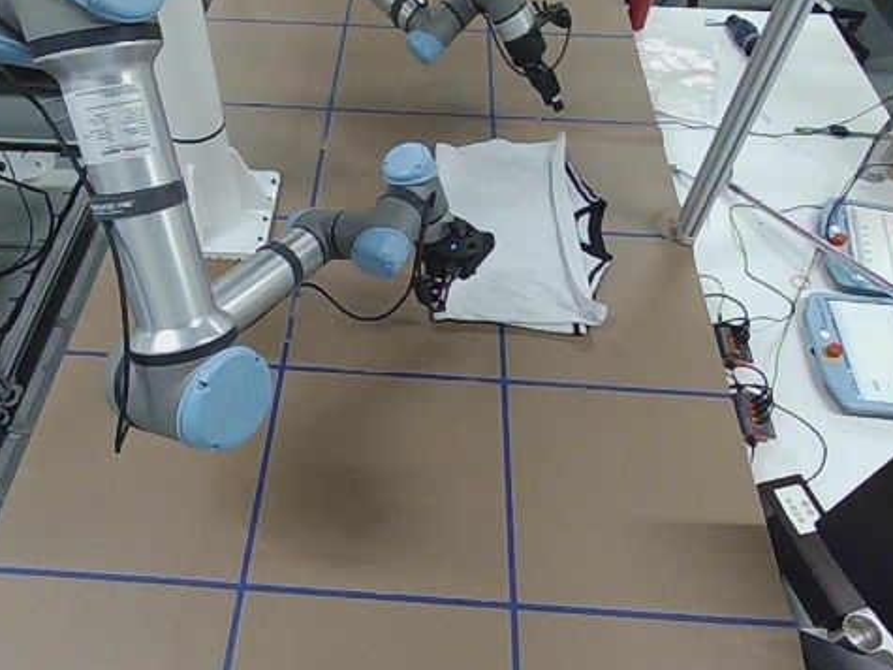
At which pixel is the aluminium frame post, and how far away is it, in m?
(773, 64), 1.117 m
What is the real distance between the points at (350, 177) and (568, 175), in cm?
48.8
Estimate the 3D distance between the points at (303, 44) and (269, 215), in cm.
71.2
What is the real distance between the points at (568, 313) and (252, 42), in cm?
120.6
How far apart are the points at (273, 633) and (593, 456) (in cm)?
58.2
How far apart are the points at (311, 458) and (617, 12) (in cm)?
168.8
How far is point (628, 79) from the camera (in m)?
1.796
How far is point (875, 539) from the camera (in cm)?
92.3
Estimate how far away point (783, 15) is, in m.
1.066
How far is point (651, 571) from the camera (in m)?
1.038
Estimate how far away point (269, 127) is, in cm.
165.9
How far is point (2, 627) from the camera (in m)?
0.987
